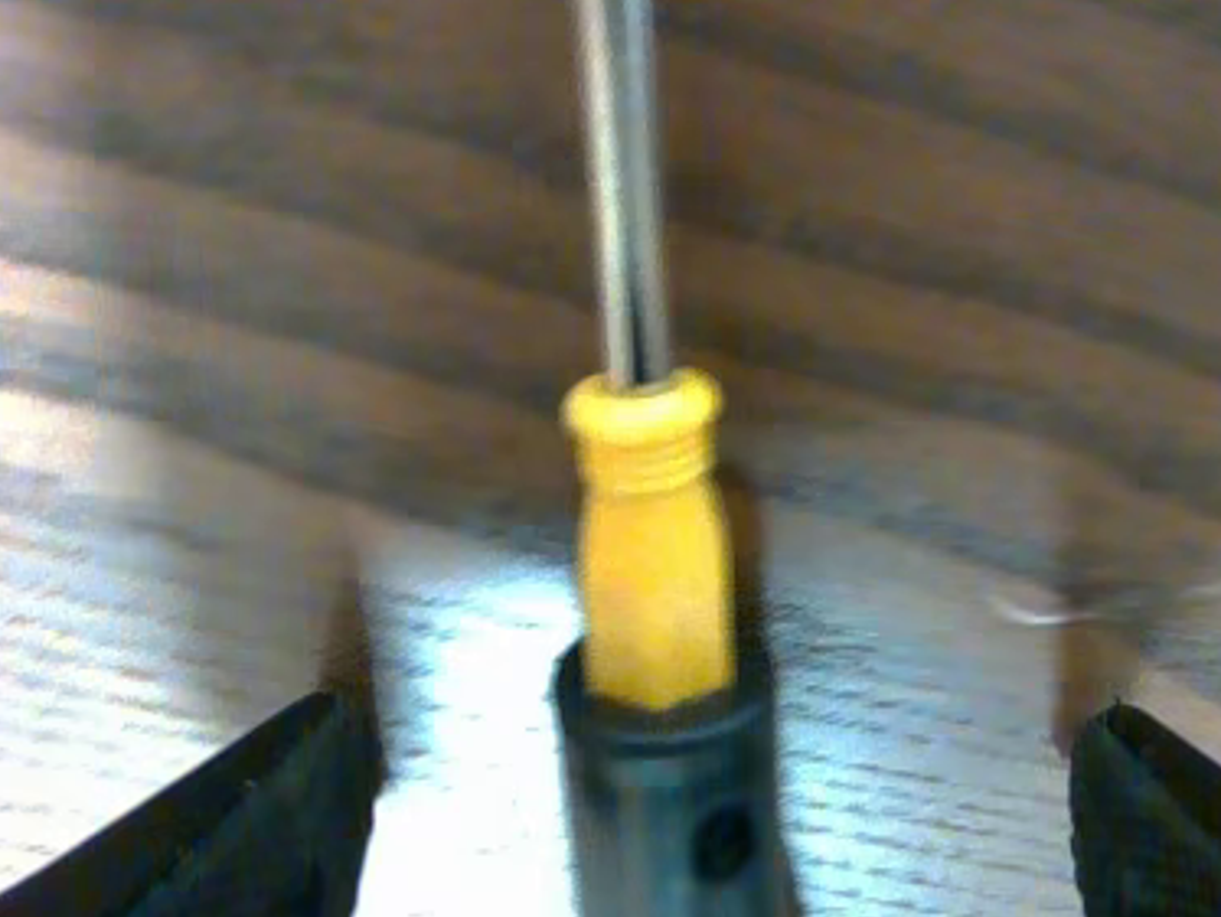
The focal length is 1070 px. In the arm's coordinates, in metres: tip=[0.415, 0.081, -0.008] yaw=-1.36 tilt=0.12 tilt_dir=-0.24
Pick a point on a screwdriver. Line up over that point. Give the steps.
Screwdriver: at (661, 677)
Where the gripper would land: (720, 757)
Error right in the image ≈ -0.005 m
Error up in the image ≈ 0.016 m
Image right, in the arm's axes = (cos(yaw), sin(yaw)) = (cos(-1.36), sin(-1.36)) = (0.209, -0.978)
Image up, in the arm's axes = (-sin(yaw), cos(yaw)) = (0.978, 0.209)
Move = error right · image right + error up · image up = -0.005 · (0.209, -0.978) + 0.016 · (0.978, 0.209) = (0.015, 0.008) m
Target = tip + move = (0.415, 0.081) + (0.015, 0.008) = (0.430, 0.089) m
Length of the move = √(0.015² + 0.008²) = 0.017 m
Lined up already (within 0.02 m)? 0.017 < 0.02, so yes
